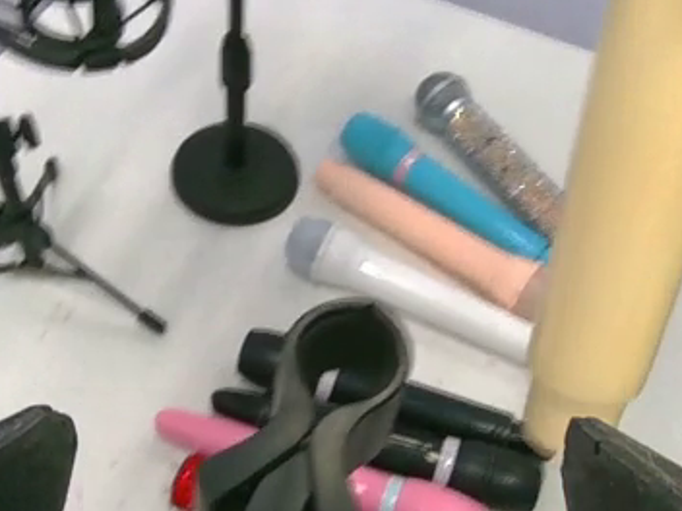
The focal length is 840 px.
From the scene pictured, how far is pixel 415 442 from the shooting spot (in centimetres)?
56.8

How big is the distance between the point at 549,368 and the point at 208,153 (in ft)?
1.842

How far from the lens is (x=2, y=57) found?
80.3cm

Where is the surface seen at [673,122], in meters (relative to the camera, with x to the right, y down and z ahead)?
(0.066, -0.026, 0.170)

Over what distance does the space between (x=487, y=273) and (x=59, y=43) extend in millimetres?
374

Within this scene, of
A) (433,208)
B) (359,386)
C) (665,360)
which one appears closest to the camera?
(359,386)

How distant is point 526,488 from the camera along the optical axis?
0.552 meters

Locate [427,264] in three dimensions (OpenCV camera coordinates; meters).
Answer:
(0.072, 0.008, 0.699)

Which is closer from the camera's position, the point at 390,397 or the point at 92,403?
the point at 390,397

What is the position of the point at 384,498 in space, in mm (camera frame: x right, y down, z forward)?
(29, 159, 537)

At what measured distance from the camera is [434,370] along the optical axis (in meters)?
0.640

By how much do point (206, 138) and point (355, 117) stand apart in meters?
0.131

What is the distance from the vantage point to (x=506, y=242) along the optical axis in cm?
68.9

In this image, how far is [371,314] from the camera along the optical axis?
293 millimetres

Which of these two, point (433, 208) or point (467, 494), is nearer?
point (467, 494)

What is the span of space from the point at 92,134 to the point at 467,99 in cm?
33.6

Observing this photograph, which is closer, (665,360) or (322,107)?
(665,360)

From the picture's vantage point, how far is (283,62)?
0.833 m

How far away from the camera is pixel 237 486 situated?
24.0 centimetres

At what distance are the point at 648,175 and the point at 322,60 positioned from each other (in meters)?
0.691

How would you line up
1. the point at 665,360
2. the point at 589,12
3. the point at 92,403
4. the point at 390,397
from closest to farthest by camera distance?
the point at 390,397
the point at 92,403
the point at 665,360
the point at 589,12

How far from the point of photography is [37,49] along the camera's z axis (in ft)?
1.330
